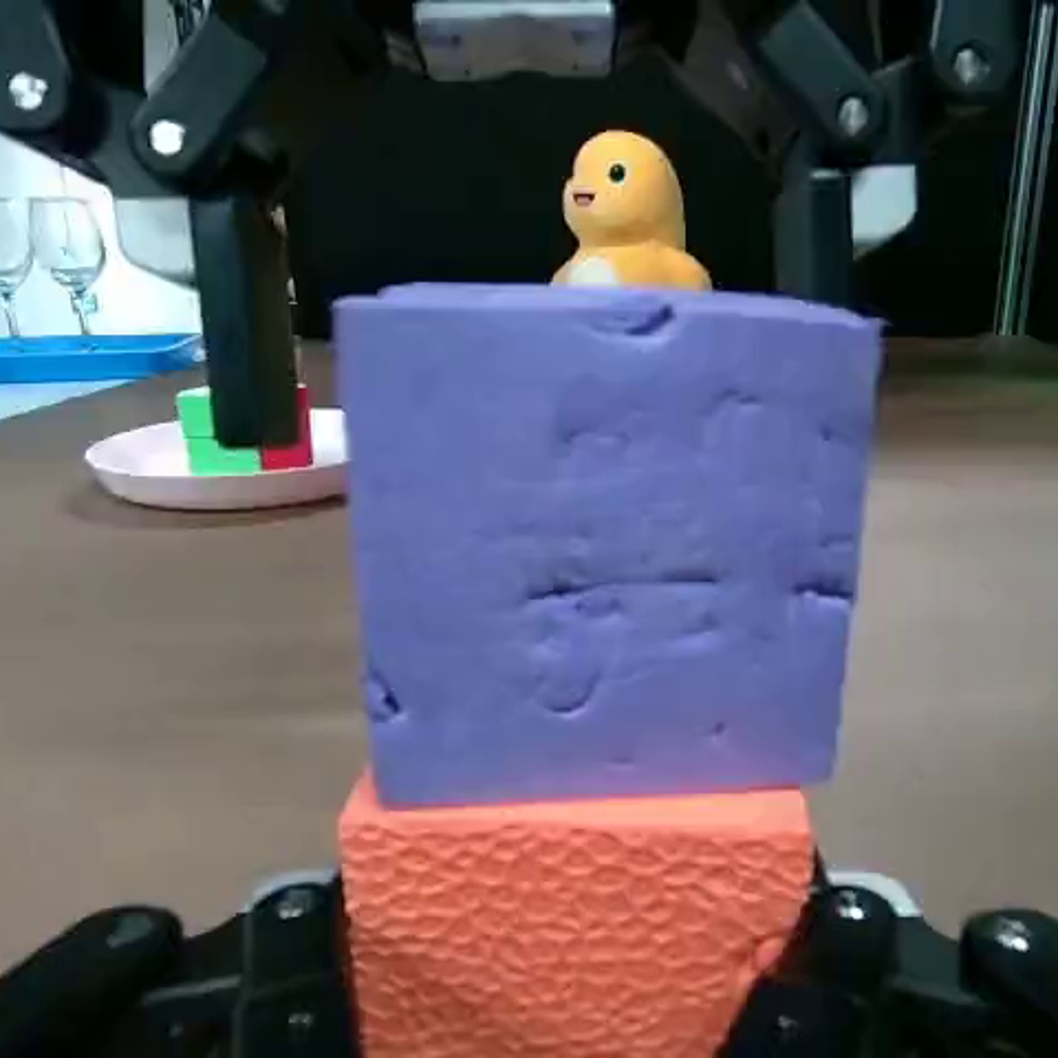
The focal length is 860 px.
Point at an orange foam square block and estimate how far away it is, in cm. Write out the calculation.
Position in the image: (576, 926)
Endpoints: (347, 916), (801, 916)
Size in pixels = 801 − 347 = 454 px
Physical size ≈ 5.6 cm
Distance = focal length × physical size ÷ size in pixels = 860 × 5.6 ÷ 454 = 10.6 cm
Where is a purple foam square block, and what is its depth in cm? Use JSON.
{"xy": [609, 541], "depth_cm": 9.2}
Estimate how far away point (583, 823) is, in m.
0.10
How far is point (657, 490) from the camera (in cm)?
9.1
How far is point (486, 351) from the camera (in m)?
0.09
